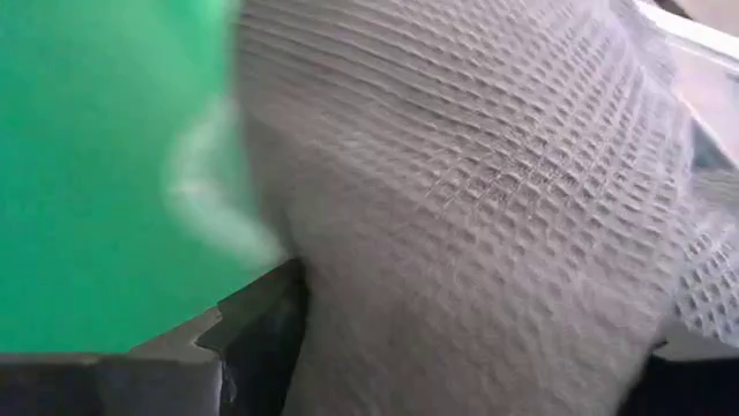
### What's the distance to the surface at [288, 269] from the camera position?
about 9.1 cm

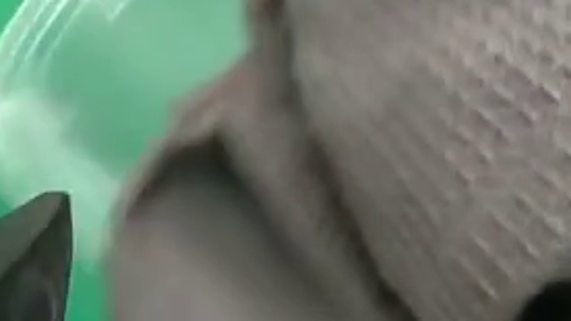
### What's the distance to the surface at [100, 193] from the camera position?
about 30.5 cm

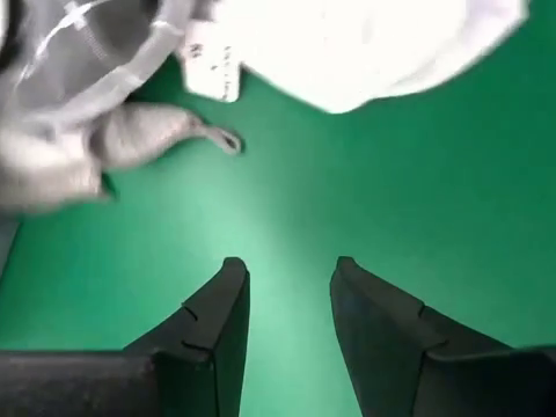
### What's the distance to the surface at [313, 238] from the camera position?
about 23.9 cm

